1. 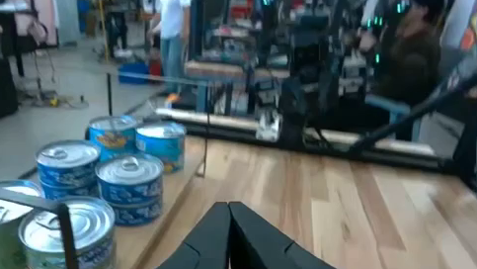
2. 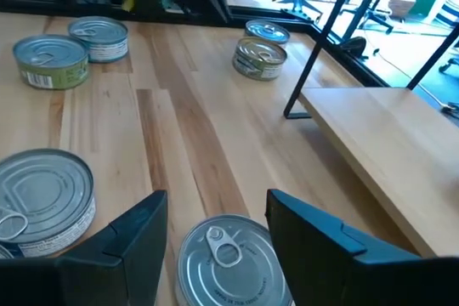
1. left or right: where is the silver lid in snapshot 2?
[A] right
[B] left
B
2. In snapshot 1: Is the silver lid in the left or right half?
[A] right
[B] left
B
